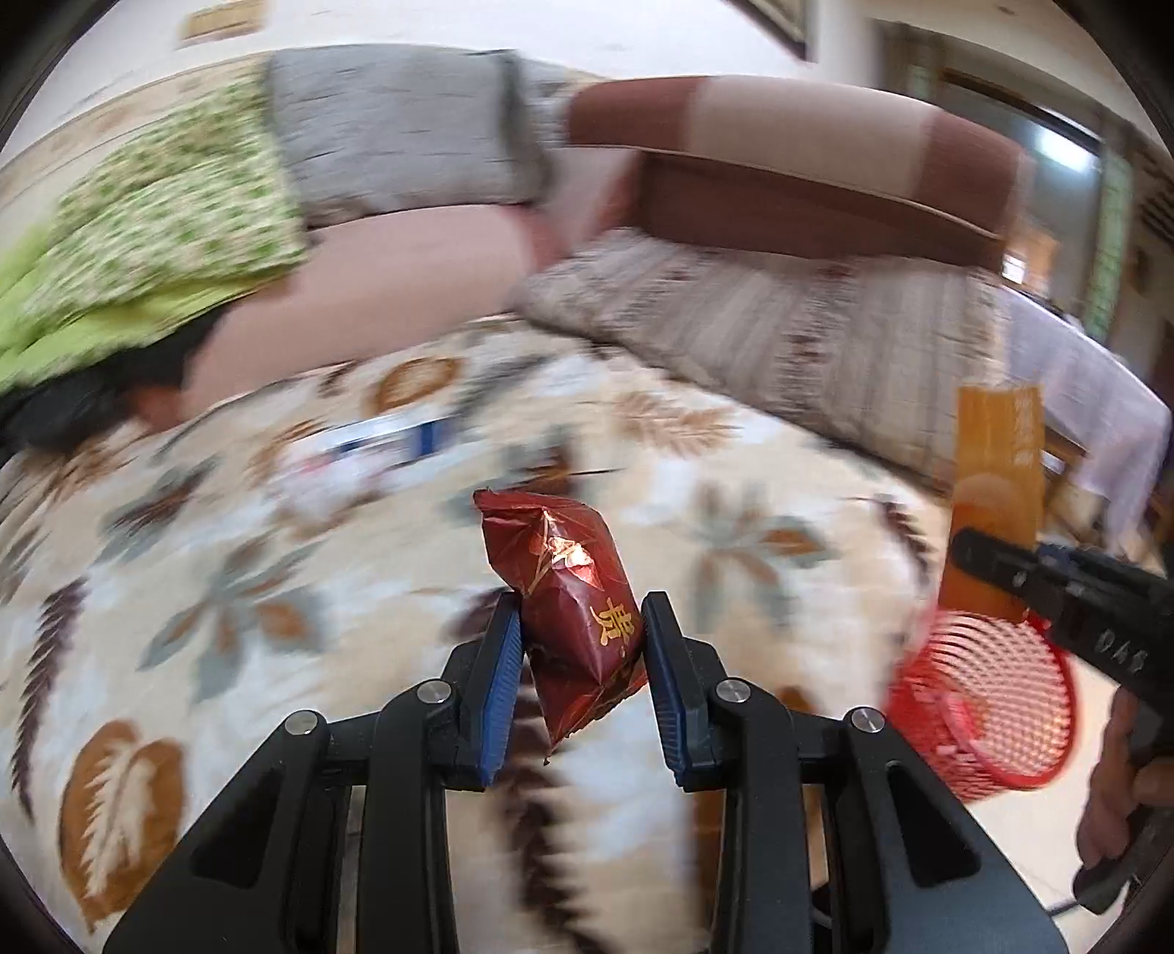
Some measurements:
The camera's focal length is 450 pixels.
* **width of the dark red foil sweet wrapper in scene:** 28 millimeters.
* **closer to camera (the grey quilted cover vs the dark red foil sweet wrapper):** The dark red foil sweet wrapper.
